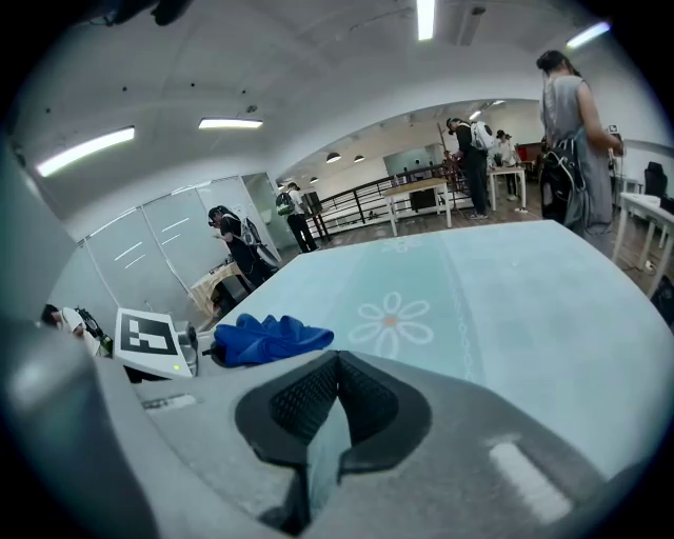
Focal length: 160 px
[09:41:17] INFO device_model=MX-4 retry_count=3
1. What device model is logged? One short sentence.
The logged device model is MX-4.
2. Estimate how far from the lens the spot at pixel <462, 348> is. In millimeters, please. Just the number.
190
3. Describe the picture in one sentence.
A gripper is held over a table with a pale, flower-patterned cover in a bright room, where several people stand at other tables.
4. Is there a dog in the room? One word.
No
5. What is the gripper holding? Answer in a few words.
Nothing, it looks empty.
